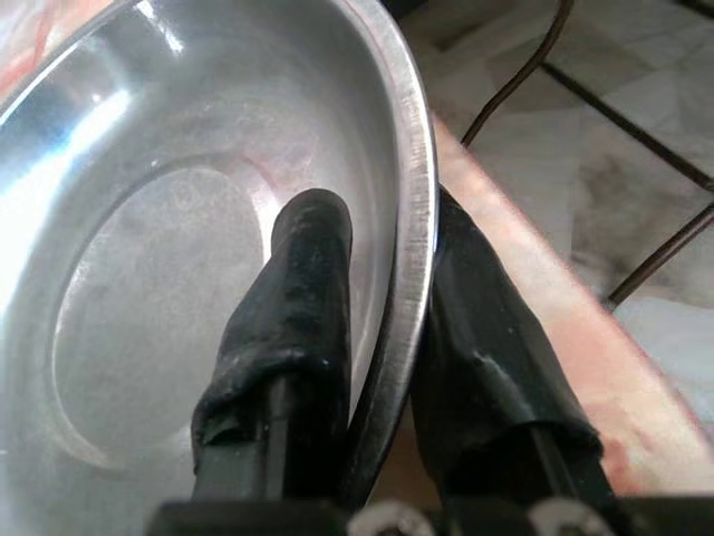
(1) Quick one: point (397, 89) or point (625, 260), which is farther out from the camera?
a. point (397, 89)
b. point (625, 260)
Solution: b
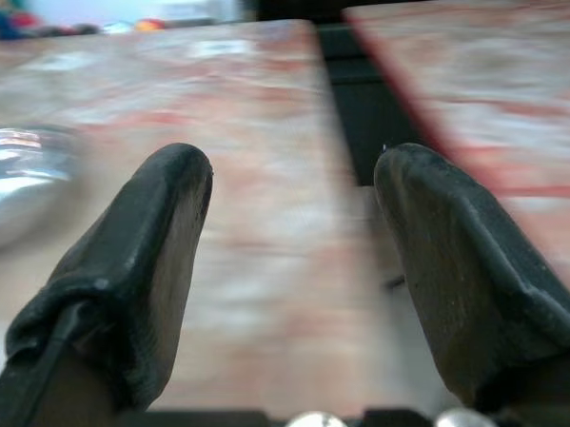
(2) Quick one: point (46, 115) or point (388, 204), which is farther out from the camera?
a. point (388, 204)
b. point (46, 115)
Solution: b
